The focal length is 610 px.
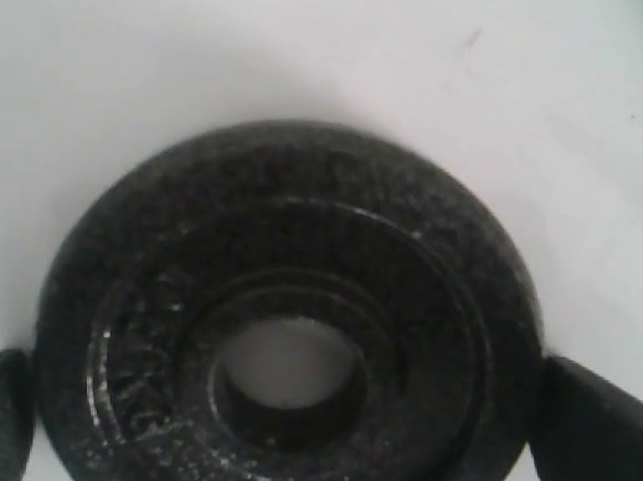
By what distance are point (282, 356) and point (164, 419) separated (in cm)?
2.5

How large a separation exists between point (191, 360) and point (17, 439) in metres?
0.03

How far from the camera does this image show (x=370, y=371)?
10.9cm

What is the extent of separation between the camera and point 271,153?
3.70 inches

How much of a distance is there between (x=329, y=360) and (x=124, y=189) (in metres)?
0.05

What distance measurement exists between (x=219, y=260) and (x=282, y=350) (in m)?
0.03

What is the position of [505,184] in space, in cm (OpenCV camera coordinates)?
(3.3, -1.0, 11.3)

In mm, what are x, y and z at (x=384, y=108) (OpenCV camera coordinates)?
(11, -23, 107)

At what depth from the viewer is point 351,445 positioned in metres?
0.11

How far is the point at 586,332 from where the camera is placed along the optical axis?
0.12 m

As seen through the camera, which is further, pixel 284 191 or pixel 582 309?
pixel 582 309

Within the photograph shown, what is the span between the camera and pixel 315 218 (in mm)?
98

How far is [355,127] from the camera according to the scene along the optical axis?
10.8 centimetres

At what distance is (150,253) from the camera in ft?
0.32

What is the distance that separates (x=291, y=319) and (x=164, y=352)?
2.3cm

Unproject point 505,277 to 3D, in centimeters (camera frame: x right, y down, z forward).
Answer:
(3.1, 0.6, 10.3)

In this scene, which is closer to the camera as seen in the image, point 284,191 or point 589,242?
point 284,191

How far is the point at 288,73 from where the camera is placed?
0.10 m

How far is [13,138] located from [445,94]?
7.6 cm

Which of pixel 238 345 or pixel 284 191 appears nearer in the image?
pixel 284 191

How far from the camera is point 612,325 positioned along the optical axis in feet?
0.40
